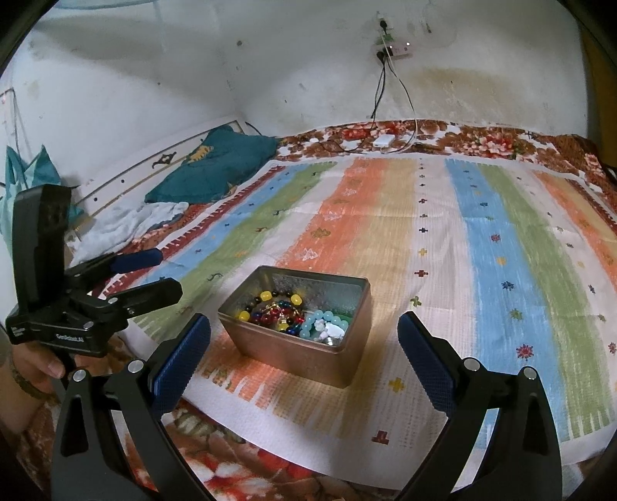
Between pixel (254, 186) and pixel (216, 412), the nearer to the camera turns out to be pixel (216, 412).
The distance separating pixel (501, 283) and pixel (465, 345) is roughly 4.9in.
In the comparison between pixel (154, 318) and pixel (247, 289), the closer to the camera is pixel (247, 289).
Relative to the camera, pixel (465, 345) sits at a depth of 7.8in.
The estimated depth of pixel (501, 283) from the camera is 9.7in.
